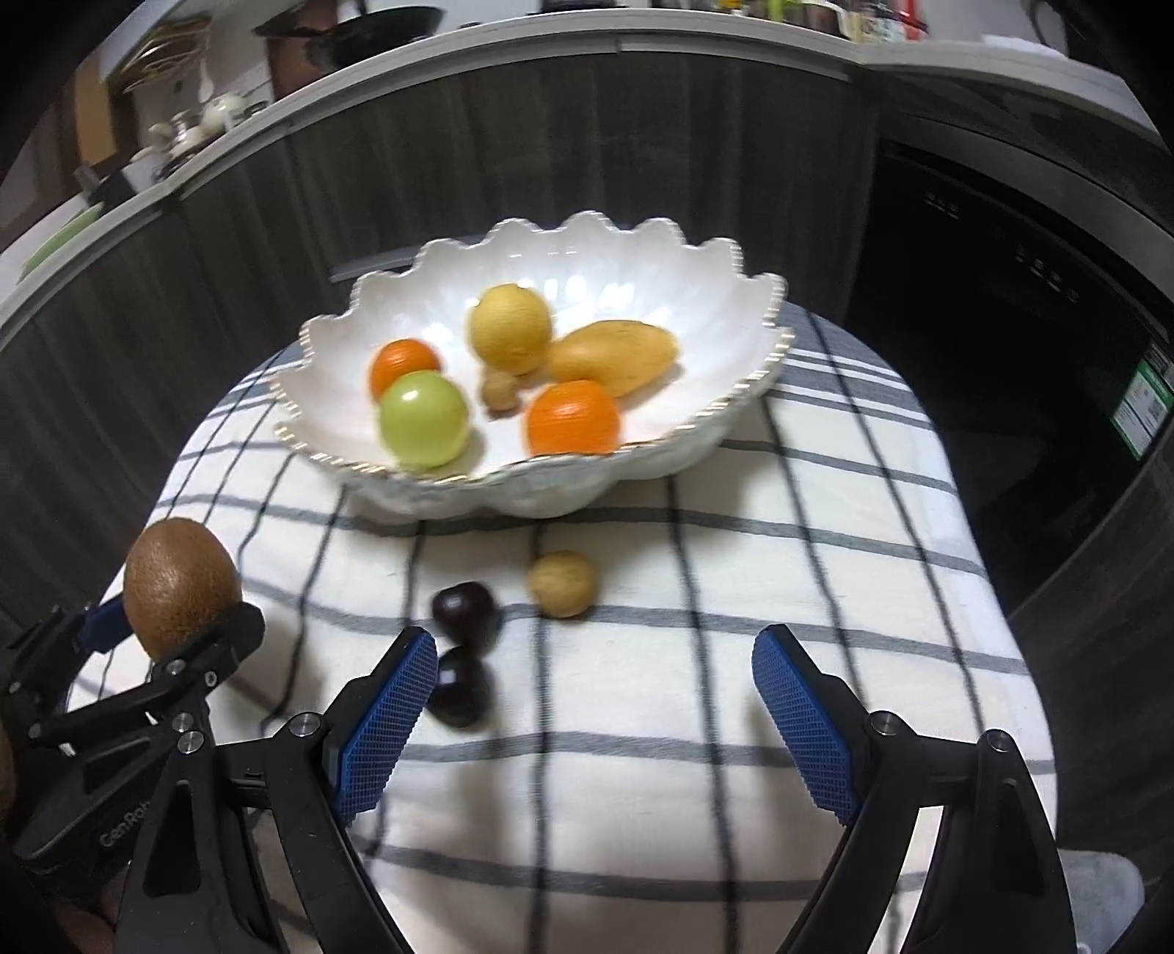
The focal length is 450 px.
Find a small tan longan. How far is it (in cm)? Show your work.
Location: (562, 584)
Opposite edges: (527, 588), (599, 582)
Size in pixels = sqrt((599 - 527)^2 + (588 - 582)^2) = 72 px
Physical size ≈ 2.7 cm
Depth = focal length * physical size / size in pixels = 450 * 2.7 / 72 = 16.9 cm
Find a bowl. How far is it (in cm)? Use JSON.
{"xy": [734, 294], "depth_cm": 23.9}
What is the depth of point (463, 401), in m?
0.207
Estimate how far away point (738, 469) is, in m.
0.221
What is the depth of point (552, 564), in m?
0.170
